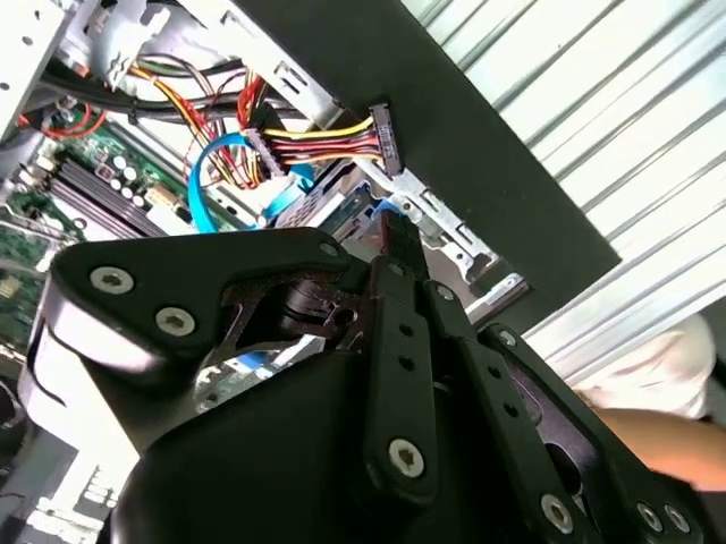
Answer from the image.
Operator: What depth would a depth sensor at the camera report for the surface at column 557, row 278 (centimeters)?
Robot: 19.8
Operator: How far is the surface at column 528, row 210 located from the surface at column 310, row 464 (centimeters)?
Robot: 14.7
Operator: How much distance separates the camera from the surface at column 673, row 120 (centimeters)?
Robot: 33.8
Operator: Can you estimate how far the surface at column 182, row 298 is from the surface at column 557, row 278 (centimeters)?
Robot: 16.9
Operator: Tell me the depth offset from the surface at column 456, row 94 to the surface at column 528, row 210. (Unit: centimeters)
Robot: 2.5
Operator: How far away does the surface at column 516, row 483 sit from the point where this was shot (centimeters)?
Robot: 6.9
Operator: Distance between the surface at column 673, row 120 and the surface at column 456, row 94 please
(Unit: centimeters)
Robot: 28.0
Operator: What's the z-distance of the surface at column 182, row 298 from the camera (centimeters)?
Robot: 7.7
